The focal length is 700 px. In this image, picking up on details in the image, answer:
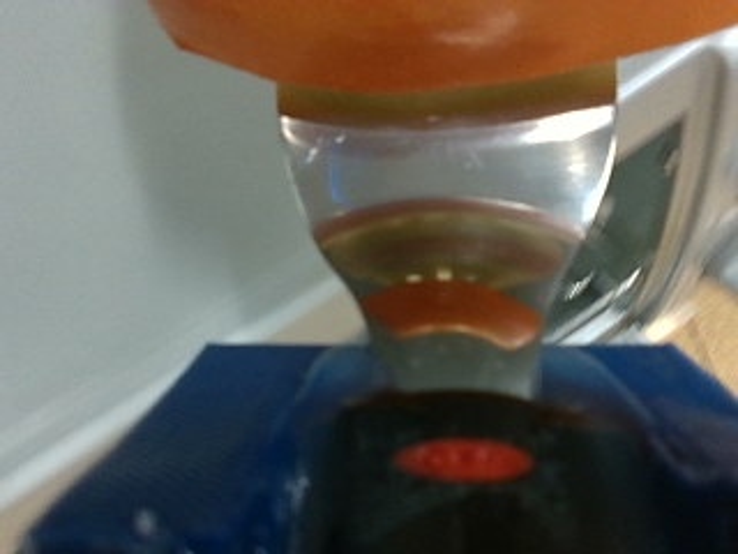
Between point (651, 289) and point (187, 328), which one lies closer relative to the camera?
point (187, 328)

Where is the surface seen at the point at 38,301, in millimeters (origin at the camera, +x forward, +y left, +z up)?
(167, 80, -6)

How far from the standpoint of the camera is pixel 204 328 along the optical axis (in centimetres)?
16.3

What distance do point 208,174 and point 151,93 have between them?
0.030m

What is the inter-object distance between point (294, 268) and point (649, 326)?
0.227m

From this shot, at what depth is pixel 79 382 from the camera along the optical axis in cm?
16.1

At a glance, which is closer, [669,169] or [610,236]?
[669,169]

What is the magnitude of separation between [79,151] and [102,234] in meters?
0.025

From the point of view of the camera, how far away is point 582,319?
29.9 centimetres

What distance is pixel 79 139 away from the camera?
18.2cm

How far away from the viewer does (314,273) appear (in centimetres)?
16.7

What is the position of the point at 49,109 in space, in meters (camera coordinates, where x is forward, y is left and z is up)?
(0.186, 0.087, 0.043)

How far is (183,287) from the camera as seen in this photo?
0.165 m

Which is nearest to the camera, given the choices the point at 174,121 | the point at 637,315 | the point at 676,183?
the point at 174,121

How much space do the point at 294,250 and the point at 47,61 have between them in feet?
0.287

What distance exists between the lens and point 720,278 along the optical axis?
0.301 metres

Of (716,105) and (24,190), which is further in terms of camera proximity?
(716,105)

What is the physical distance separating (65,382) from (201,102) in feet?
0.251

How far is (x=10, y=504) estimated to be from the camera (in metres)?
0.158

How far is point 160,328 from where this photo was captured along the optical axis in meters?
0.163

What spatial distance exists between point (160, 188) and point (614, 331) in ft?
0.758

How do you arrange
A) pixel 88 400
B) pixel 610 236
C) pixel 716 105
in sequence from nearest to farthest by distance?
pixel 88 400, pixel 716 105, pixel 610 236

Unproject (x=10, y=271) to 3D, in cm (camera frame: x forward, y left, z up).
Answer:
(16.9, 8.8, 0.1)
